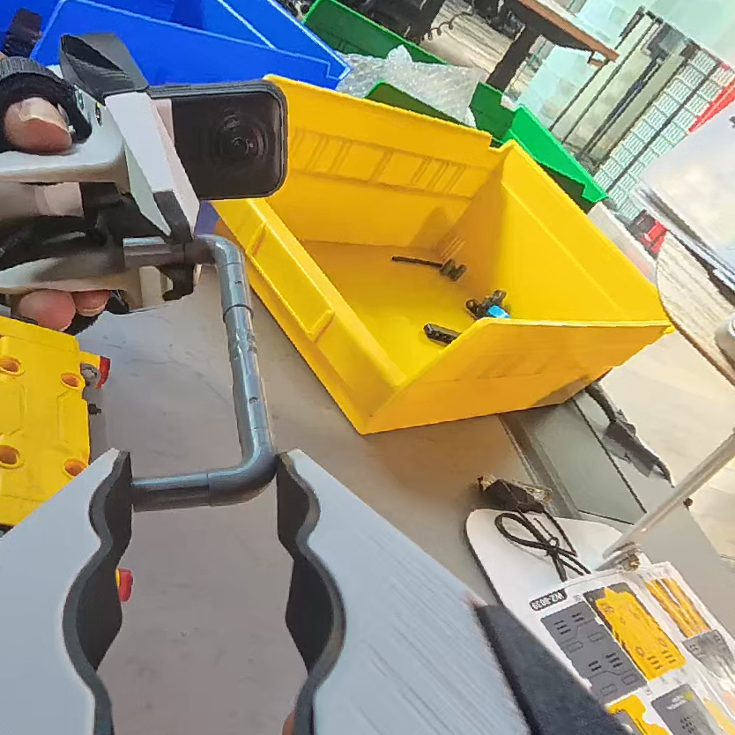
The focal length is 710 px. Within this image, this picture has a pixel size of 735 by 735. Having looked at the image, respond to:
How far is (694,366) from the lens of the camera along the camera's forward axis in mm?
3837

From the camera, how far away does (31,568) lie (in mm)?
88

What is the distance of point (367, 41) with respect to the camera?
85.3cm

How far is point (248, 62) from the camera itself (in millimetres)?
542

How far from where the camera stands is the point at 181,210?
0.190m

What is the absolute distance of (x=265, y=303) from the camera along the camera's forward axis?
48.5 cm
